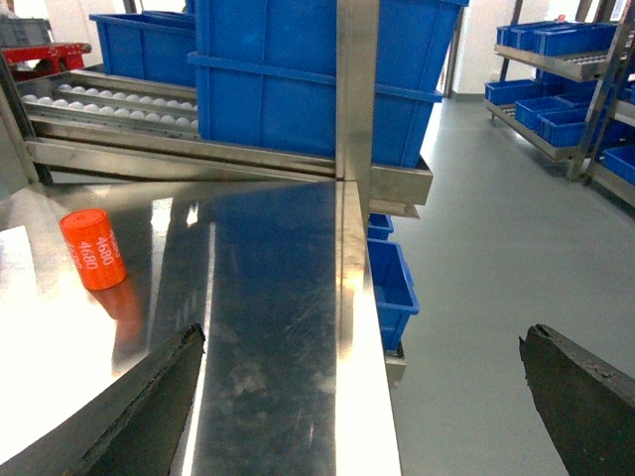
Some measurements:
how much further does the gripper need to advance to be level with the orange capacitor Approximately 11.6 inches.
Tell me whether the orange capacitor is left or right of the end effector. Easy: left.
